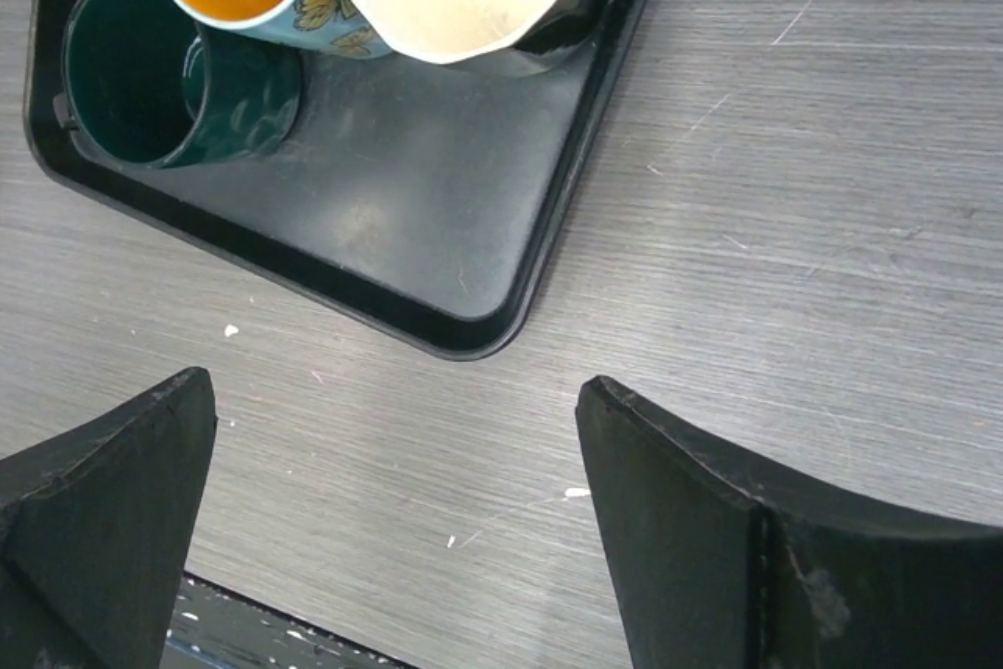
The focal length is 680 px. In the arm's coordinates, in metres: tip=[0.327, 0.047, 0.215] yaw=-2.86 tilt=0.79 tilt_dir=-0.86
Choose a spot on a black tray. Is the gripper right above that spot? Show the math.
Black tray: at (395, 217)
Spot straight below the gripper: (559, 273)
Gap right in the picture ≈ -0.088 m
Gap up in the picture ≈ 0.026 m
Picture right, in the arm's axes = (cos(yaw), sin(yaw)) = (cos(-2.86), sin(-2.86)) = (-0.961, -0.278)
Picture up, in the arm's axes = (-sin(yaw), cos(yaw)) = (0.278, -0.961)
Move = gap right · picture right + gap up · picture up = -0.088 · (-0.961, -0.278) + 0.026 · (0.278, -0.961) = (0.092, -0.001) m
Target = tip + move = (0.327, 0.047) + (0.092, -0.001) = (0.419, 0.046) m
Length of the move = √(0.092² + (-0.001)²) = 0.092 m
Lined up (within 0.02 m)? 0.092 ≥ 0.02, so no
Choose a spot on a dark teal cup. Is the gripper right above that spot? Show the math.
Dark teal cup: at (184, 91)
Spot straight below the gripper: (559, 273)
Gap right in the picture ≈ -0.215 m
Gap up in the picture ≈ 0.096 m
Picture right, in the arm's axes = (cos(yaw), sin(yaw)) = (cos(-2.86), sin(-2.86)) = (-0.961, -0.278)
Picture up, in the arm's axes = (-sin(yaw), cos(yaw)) = (0.278, -0.961)
Move = gap right · picture right + gap up · picture up = -0.215 · (-0.961, -0.278) + 0.096 · (0.278, -0.961) = (0.233, -0.032) m
Target = tip + move = (0.327, 0.047) + (0.233, -0.032) = (0.560, 0.015) m
Length of the move = √(0.233² + (-0.032)²) = 0.235 m
Lined up (within 0.02 m)? 0.235 ≥ 0.02, so no
